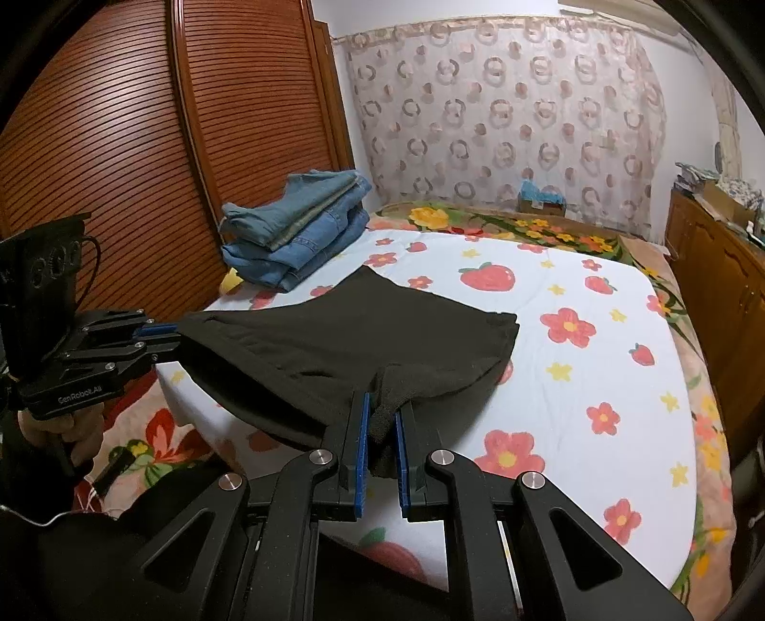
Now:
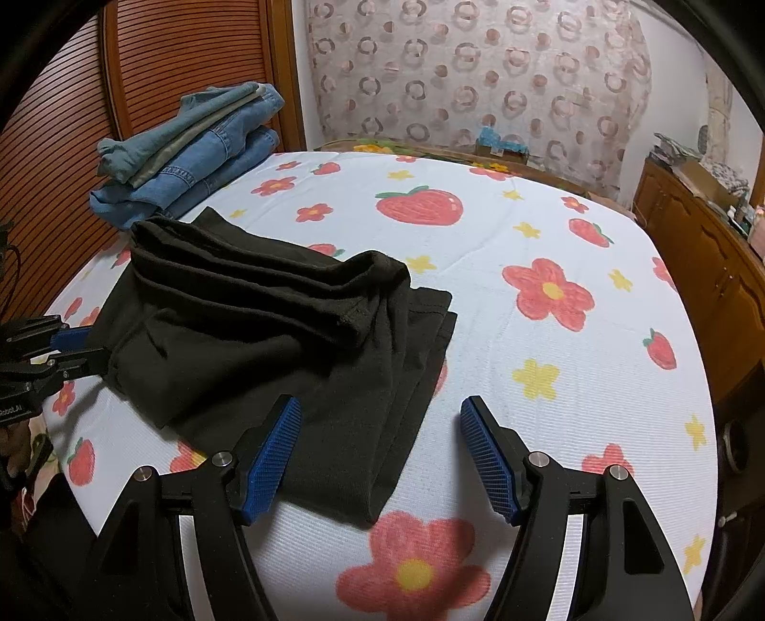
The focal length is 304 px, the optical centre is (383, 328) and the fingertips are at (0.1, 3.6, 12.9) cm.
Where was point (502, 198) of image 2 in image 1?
[540, 267]
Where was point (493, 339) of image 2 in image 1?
[535, 353]
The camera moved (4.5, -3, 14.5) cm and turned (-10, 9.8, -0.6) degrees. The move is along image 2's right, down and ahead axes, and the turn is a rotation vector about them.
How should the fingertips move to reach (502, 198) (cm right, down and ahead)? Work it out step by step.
Same point in image 1: (540, 267)
Lens distortion: too large to triangulate
Depth by eye ~ 26.8 cm
Right of the camera ~ 11.9 cm
Down from the camera ~ -13.1 cm
From the fingertips = (right, down, depth) - fingertips = (11.9, -13.1, 26.8) - (0.1, 3.6, 12.9) = (11.8, -16.7, 13.9) cm
If I closed now, would that point be between the fingertips? no
